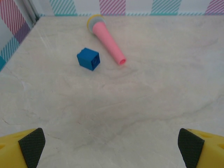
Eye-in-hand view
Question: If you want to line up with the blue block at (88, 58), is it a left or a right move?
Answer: For alignment with the blue block at (88, 58), the direction of travel is left.

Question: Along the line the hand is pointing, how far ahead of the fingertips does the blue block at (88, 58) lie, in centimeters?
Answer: The gripper's remaining advance to be level with the blue block at (88, 58) is 22 cm.

